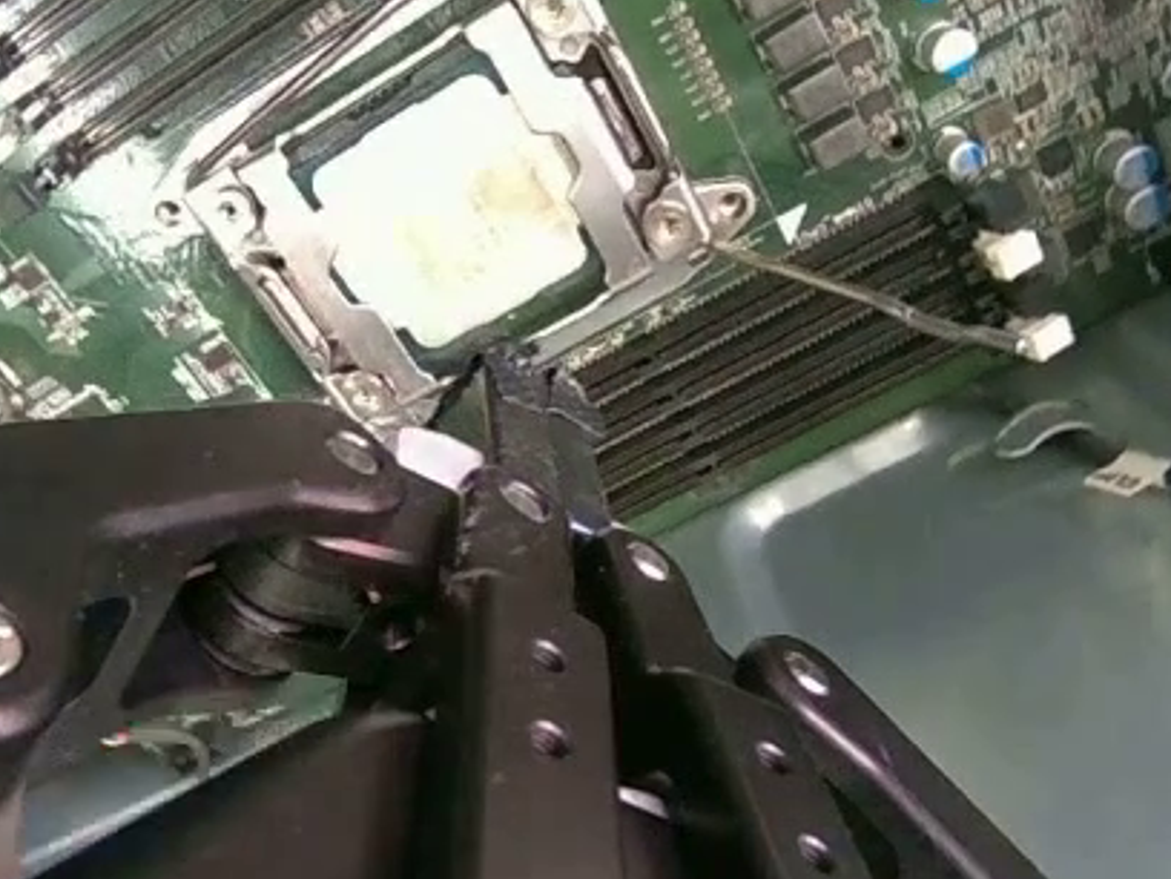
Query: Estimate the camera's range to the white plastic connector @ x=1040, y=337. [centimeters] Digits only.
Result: 21.6
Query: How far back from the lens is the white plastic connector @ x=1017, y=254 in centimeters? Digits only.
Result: 20.7
